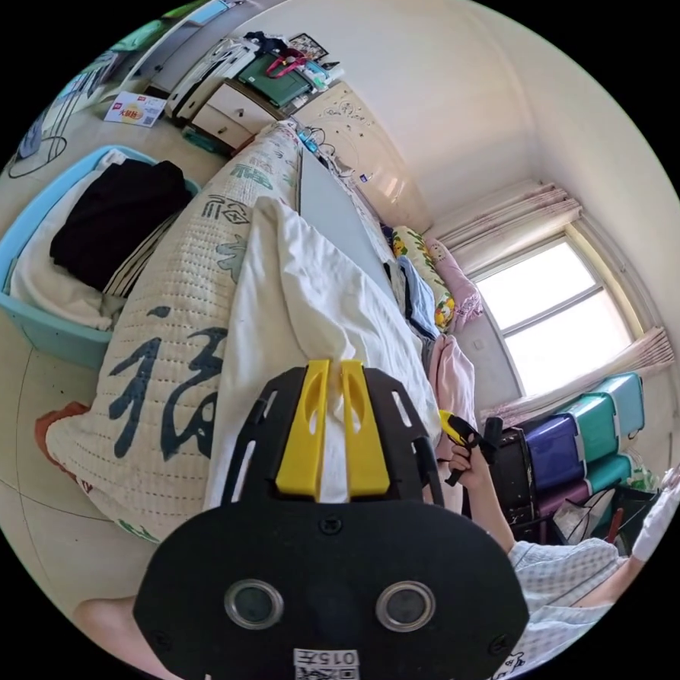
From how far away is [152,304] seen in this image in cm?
12.9

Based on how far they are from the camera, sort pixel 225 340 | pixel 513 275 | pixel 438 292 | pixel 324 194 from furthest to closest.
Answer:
pixel 513 275 → pixel 438 292 → pixel 324 194 → pixel 225 340

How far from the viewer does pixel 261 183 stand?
13.45 inches

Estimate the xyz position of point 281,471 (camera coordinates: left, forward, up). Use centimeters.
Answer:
(2.0, 6.1, -4.3)

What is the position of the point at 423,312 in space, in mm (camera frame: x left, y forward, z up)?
(-347, 856, 118)

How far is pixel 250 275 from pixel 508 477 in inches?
59.78

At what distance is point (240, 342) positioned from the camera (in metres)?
0.151

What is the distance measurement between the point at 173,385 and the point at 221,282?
0.351ft

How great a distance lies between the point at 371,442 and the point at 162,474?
0.119m

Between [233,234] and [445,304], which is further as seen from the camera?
[445,304]

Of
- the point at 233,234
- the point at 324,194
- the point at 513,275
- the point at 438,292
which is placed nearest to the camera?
the point at 233,234

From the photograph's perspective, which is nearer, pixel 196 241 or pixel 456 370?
pixel 196 241

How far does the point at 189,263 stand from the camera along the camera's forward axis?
0.162 meters

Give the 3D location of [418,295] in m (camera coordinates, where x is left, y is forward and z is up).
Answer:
(-0.330, 0.858, 0.193)

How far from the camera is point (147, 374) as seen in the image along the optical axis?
102 millimetres

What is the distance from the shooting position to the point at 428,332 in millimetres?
858

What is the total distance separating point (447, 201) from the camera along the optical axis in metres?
2.237

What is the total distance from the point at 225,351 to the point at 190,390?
37mm

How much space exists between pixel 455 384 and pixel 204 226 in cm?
73.9

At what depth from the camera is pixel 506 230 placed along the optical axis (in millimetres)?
1769

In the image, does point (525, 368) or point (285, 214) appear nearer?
point (285, 214)

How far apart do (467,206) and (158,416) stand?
10.844ft

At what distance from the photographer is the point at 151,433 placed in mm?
86
